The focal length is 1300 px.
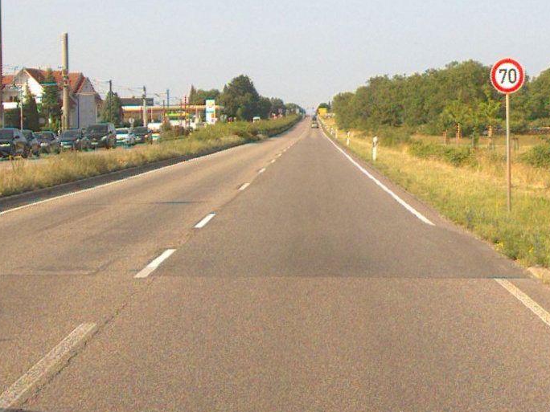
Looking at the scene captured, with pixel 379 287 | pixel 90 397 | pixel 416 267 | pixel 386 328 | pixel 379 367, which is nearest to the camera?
pixel 90 397

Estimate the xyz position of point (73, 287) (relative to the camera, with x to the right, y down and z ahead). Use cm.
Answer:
(-190, 73, 1252)

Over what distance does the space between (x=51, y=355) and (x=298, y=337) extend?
183cm

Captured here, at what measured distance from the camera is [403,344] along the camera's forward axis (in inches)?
367

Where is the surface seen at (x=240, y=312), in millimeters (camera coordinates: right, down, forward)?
(-280, 840, 10863)

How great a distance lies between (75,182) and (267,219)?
11305 millimetres

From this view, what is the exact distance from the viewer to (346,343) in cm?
922

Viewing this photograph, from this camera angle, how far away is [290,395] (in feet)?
25.0

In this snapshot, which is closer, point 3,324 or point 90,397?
point 90,397

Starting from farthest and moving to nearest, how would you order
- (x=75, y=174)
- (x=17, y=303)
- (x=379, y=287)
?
1. (x=75, y=174)
2. (x=379, y=287)
3. (x=17, y=303)

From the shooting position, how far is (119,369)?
841cm

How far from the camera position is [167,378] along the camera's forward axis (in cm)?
817

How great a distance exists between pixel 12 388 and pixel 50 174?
76.0ft

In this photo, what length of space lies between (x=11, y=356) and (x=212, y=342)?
4.59ft

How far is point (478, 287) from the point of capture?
12.6 m

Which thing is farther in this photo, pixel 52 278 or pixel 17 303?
pixel 52 278

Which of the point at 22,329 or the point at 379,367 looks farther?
the point at 22,329

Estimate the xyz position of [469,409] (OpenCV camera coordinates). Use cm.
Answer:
(107, 106, 714)

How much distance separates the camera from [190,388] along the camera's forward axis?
785cm

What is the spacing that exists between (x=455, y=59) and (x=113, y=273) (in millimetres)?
10547

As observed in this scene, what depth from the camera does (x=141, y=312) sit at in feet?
35.6

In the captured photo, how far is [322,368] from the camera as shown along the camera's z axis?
28.1ft

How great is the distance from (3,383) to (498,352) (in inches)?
132
